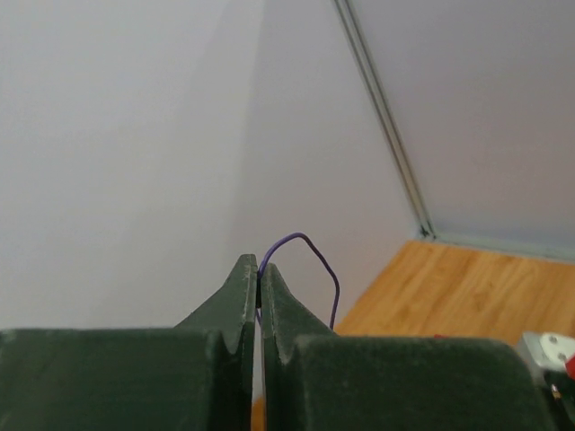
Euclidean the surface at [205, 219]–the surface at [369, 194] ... 47.5cm
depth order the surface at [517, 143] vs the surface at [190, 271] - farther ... the surface at [517, 143]
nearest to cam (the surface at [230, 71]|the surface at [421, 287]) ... the surface at [230, 71]
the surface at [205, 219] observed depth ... 74.1cm
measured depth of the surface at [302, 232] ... 89.7cm
